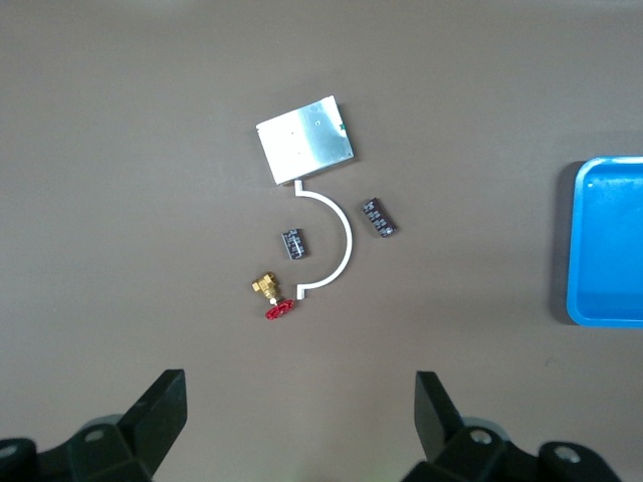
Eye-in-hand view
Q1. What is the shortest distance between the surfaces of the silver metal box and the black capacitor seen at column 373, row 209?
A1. 73 millimetres.

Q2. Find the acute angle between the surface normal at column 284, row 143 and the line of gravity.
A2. 2°.

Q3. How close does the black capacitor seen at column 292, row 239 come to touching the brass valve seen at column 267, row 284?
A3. 44 millimetres.

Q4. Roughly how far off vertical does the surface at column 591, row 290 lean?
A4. 89°.

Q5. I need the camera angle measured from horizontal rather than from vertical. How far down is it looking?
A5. 82°.

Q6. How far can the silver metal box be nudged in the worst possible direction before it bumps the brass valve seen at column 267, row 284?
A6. 149 millimetres.

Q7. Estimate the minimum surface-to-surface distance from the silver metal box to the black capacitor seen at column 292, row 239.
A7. 76 millimetres.

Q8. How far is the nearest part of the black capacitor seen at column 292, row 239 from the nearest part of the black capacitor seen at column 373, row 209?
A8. 109 millimetres.

